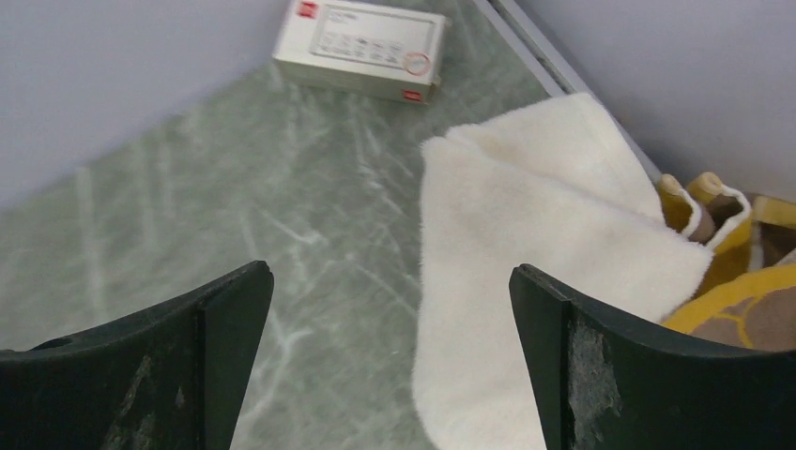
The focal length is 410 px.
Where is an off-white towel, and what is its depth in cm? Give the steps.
Location: (540, 197)
Opposite edges: (421, 268), (701, 280)
Span in pixels = √((701 − 421)² + (280 − 268)²) = 280 px
Actual span ≈ 16.1 cm
Depth = focal length × actual span / span in pixels = 410 × 16.1 / 280 = 23.6 cm
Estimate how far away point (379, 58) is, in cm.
27.6
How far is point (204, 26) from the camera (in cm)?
27.2
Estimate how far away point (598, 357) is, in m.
0.08
